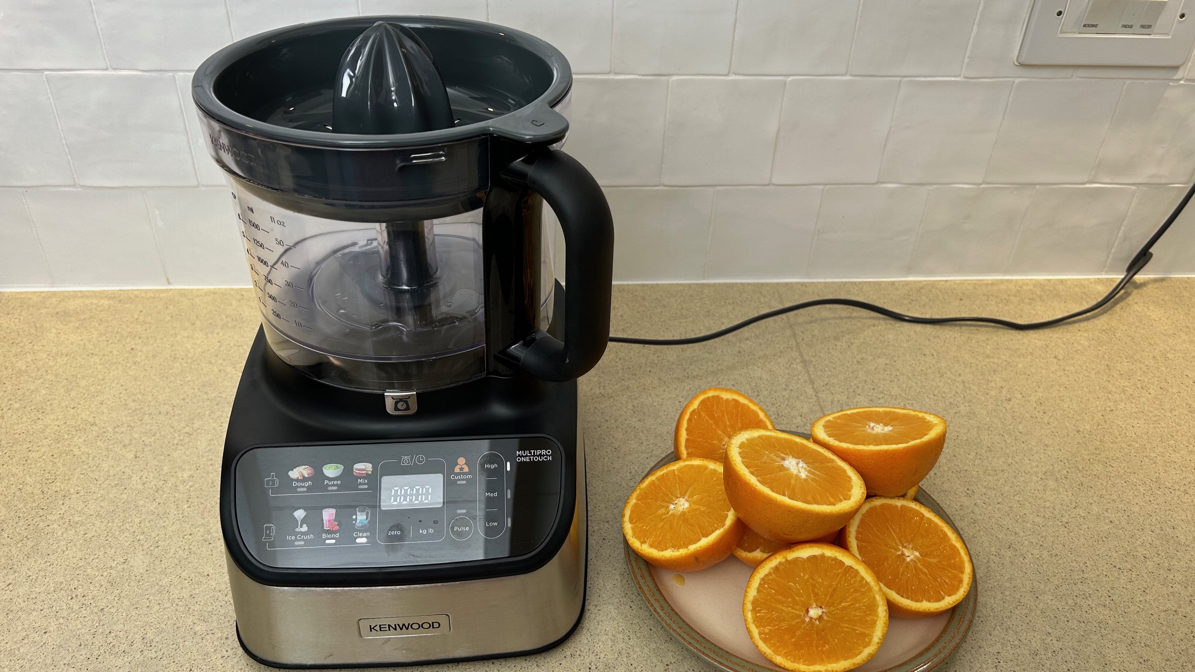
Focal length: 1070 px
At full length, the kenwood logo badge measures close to 4.9 centimetres.
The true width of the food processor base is 21.1 centimetres.
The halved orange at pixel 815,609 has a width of 7.7 centimetres.
